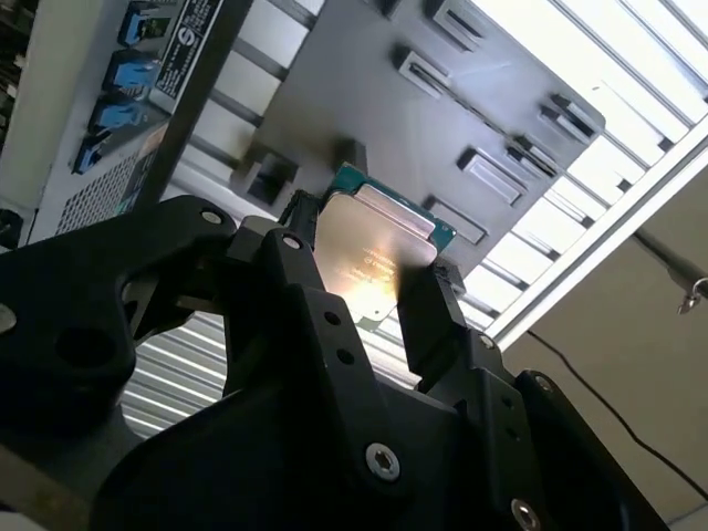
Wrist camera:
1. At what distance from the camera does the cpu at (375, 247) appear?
about 0.137 meters
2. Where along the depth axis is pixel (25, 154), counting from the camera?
about 0.165 meters
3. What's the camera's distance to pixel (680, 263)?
about 0.543 meters
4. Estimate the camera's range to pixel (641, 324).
about 1.447 meters
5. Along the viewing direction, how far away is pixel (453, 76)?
about 0.309 meters
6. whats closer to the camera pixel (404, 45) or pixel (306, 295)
pixel (306, 295)
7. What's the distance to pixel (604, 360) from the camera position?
about 1.532 meters
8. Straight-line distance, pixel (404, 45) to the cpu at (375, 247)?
about 0.219 meters
